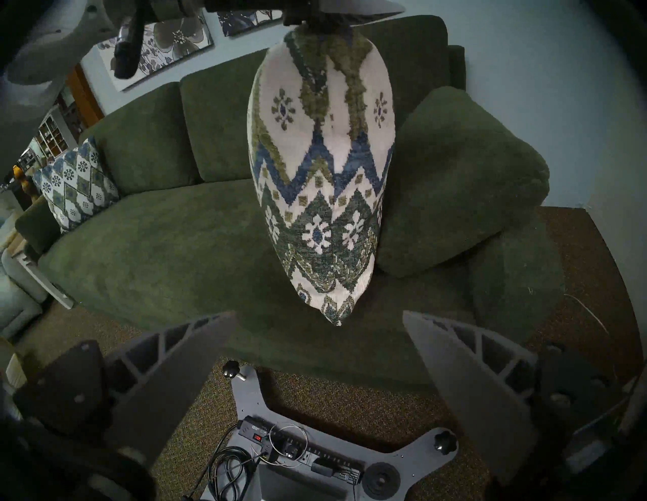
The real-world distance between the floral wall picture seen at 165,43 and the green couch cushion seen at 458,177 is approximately 154.7 cm.
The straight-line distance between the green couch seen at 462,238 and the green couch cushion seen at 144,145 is 129.1 cm.
